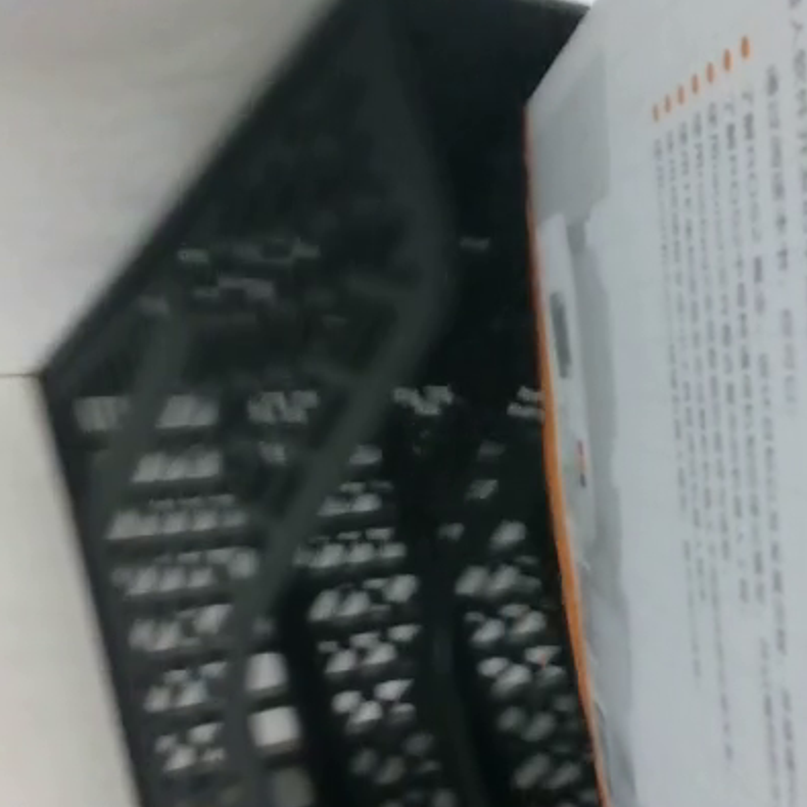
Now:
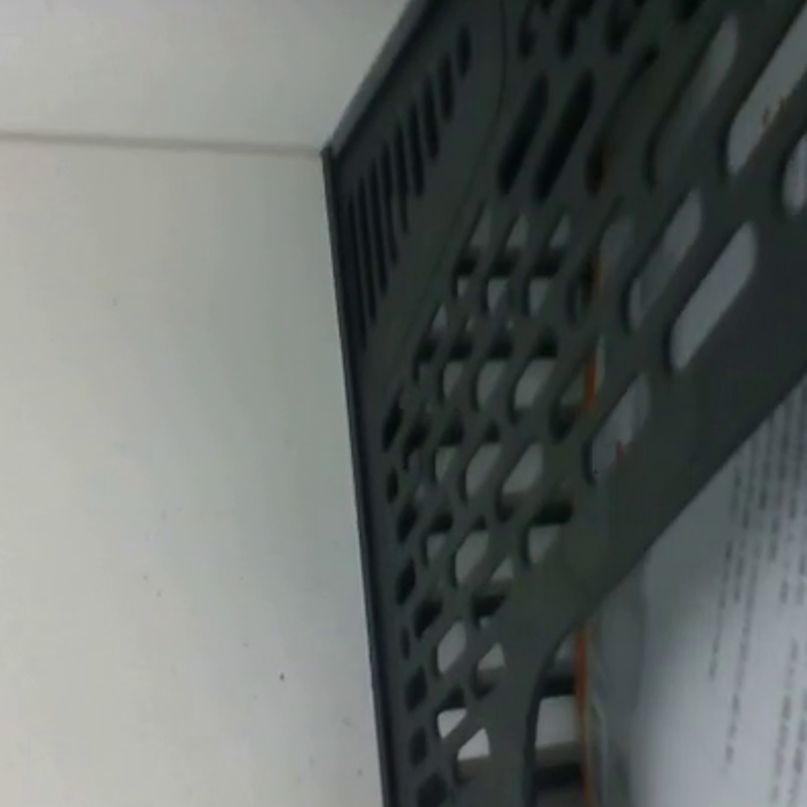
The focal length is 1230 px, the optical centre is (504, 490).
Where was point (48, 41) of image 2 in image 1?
out of view
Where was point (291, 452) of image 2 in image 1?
[11, 577]
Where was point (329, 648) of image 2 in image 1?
[60, 713]
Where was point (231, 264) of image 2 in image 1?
out of view
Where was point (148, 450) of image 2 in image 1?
out of view
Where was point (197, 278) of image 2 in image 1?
out of view
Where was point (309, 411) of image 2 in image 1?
[21, 547]
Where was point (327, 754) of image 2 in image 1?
[69, 788]
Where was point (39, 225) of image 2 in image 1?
out of view
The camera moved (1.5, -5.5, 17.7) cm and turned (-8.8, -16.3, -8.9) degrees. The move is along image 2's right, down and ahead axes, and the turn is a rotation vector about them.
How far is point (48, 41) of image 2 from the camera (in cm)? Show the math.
In image 1: out of view, so can't triangulate
Estimated depth ≈ 30.5 cm
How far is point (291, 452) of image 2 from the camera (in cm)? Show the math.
In image 1: (11, 577)
Lens distortion: small
With the camera's turn undone = (11, 577) rotated by (8.8, 16.3, 8.9) degrees = (390, 341)
Disparity in y = 341 - 452 = -111 px
Pixels from centre = 341 - 490 = -149 px
Depth = (focal length * move down - pixels from centre * move ahead) / disparity = (1230 * (-5.5) - (-149) * 17.7) / (-111) = (-6765 - (-2637.3)) / (-111) = -4127.7 / (-111) = 37.2 cm
